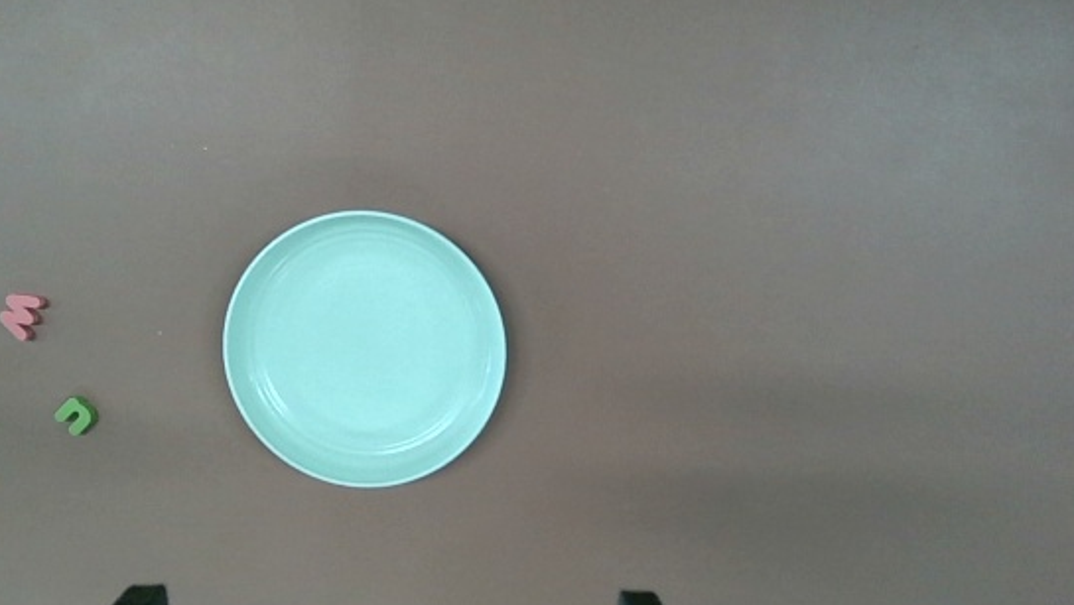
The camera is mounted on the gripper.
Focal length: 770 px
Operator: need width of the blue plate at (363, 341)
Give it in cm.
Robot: ~19.8 centimetres
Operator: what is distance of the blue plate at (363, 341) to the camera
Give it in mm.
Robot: ~551 millimetres
